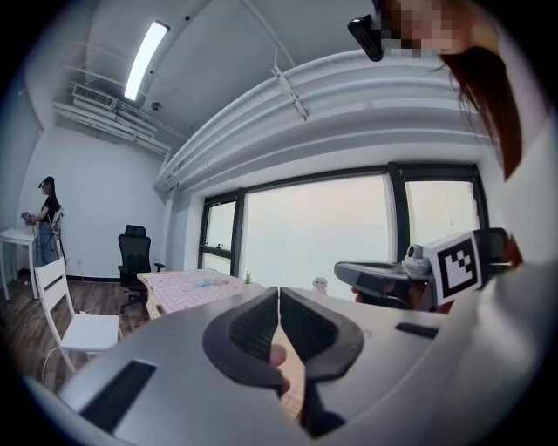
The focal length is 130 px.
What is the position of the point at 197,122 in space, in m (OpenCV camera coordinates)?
(-1.602, -2.004, 2.009)

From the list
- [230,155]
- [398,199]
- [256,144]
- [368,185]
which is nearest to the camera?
[398,199]

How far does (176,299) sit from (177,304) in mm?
68

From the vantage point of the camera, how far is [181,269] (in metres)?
1.852

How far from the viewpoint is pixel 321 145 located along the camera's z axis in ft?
3.062

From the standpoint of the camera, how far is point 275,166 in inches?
45.15

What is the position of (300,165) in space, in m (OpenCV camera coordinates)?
(0.199, -0.507, 1.099)

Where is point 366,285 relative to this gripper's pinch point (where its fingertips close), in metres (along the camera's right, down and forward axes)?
(0.114, 0.033, 0.041)

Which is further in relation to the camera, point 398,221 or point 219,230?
point 219,230

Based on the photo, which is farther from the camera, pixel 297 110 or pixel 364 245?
pixel 364 245

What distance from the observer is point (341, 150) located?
0.843m

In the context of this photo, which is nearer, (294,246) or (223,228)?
(294,246)

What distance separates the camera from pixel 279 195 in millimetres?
1483

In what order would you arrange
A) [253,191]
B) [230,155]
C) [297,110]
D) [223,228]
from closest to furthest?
[297,110]
[230,155]
[253,191]
[223,228]

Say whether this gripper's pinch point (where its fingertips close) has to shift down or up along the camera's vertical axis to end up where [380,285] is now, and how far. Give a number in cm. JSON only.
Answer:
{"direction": "down", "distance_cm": 2.9}

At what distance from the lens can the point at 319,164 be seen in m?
1.057

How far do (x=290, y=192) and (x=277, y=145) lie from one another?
0.496 m

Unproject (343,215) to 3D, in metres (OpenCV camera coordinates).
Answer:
(0.578, -0.060, 1.095)

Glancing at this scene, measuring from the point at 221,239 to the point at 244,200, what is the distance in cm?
71.3

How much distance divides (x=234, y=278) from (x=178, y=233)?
1729 millimetres

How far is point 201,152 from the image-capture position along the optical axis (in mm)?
1268

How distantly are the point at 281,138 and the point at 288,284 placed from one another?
1425 millimetres

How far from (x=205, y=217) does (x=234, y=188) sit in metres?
0.886

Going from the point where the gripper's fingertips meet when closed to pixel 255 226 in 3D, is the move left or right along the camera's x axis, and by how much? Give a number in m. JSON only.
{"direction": "left", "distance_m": 0.277}

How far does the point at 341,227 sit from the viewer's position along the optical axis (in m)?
1.088

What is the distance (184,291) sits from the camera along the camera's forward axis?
713 millimetres

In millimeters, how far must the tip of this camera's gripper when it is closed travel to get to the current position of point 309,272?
1184
